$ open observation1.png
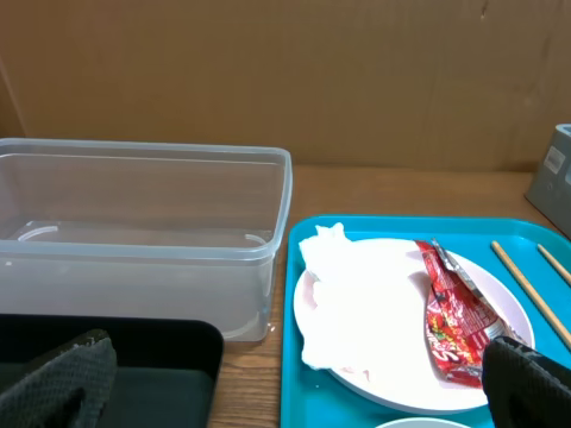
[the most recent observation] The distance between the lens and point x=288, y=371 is 26.8cm.
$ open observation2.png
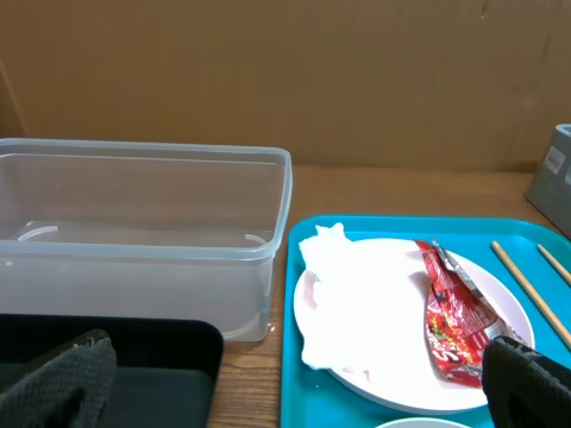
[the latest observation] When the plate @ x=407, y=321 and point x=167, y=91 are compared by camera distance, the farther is point x=167, y=91.
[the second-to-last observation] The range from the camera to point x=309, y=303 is 31.4cm.
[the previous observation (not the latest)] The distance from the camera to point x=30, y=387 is 6.8cm.
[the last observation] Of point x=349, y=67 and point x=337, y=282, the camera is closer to point x=337, y=282.
